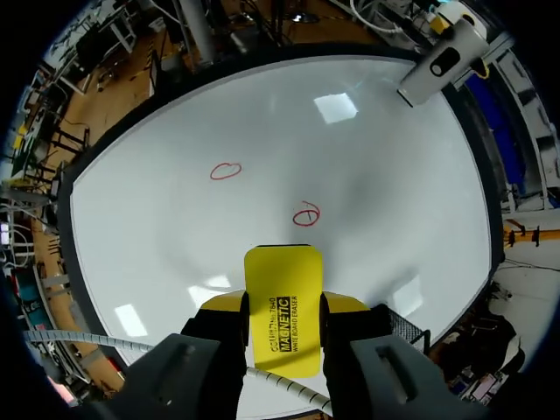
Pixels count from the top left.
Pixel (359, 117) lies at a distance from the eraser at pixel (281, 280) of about 241mm.
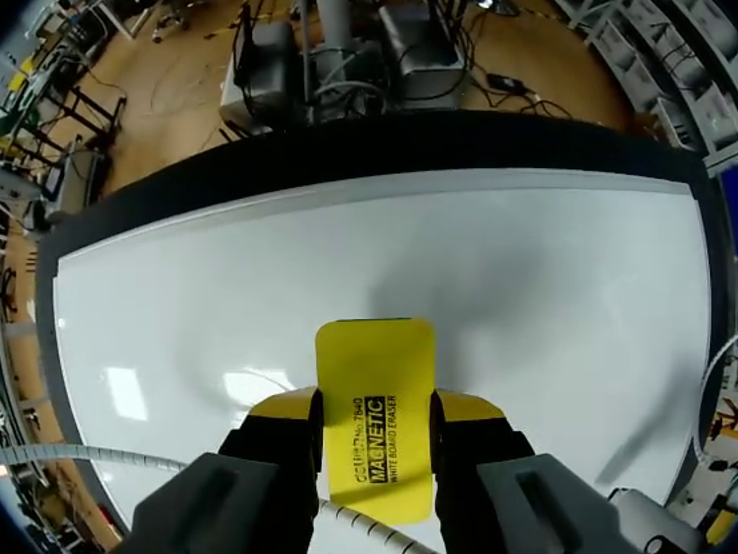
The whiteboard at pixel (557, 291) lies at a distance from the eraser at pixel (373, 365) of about 154mm.
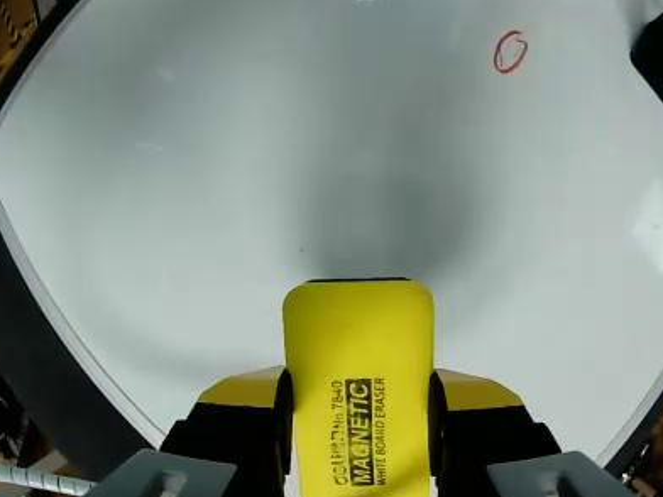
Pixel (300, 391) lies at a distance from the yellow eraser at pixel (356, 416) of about 19mm.
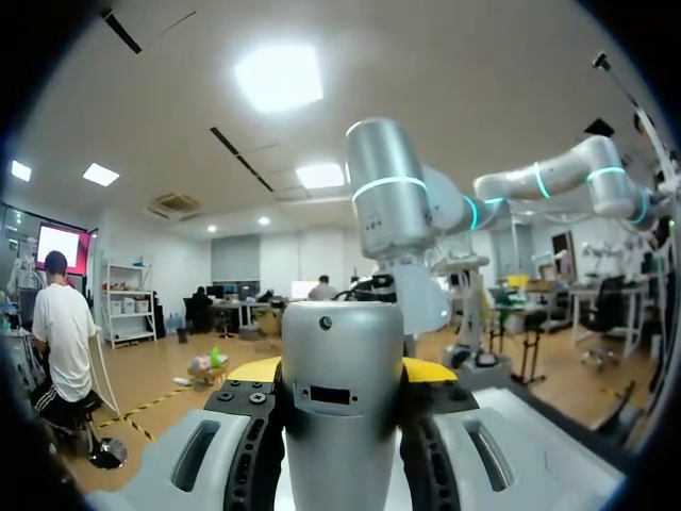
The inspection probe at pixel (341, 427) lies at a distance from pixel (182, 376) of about 2931mm.
